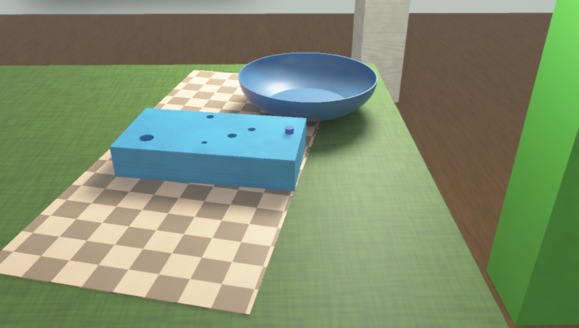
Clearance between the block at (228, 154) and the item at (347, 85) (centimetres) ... 1.9 cm
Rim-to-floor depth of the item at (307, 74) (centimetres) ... 4.6 cm
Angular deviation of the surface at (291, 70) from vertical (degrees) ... 40 degrees
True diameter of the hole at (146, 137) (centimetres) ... 1.7 cm
